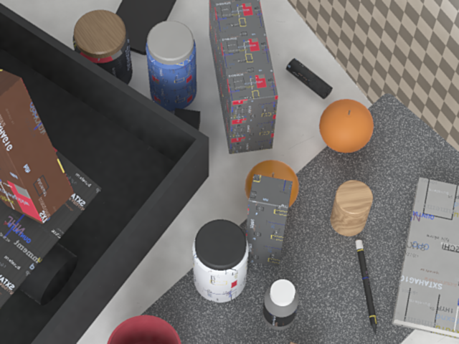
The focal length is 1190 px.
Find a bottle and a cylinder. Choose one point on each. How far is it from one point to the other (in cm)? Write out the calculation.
Bottle: at (280, 304), depth ~ 146.0 cm
Cylinder: at (351, 208), depth ~ 152.0 cm
Offset in the image plane ~ 14.9 cm
Depth offset = 152.0 - 146.0 = 6.0 cm
Straight-line distance = sqrt(offset in the image plane**2 + depth offset**2) = sqrt(14.9**2 + 6.0**2) = 16.1 cm
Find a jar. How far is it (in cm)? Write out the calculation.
Position in the image: (171, 65)
Opposite edges: (148, 67), (196, 64)
Size in pixels = sqrt((196 - 148)**2 + (67 - 64)**2) = 48 px
Real size ~ 6.4 cm
Depth = focal length * real size / size in pixels = 1190 * 6.4 / 48 = 158.7 cm
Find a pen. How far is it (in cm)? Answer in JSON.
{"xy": [366, 284], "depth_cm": 155.1}
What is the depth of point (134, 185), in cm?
161.3
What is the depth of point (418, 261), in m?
1.55
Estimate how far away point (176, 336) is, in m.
1.42
